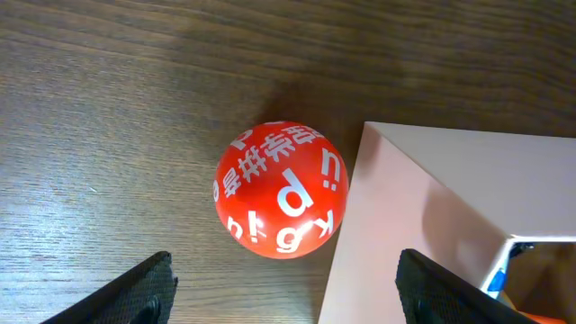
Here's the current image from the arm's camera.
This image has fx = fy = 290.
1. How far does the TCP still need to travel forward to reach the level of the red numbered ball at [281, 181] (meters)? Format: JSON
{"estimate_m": 0.026}
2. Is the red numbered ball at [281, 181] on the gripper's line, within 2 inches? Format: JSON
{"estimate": true}
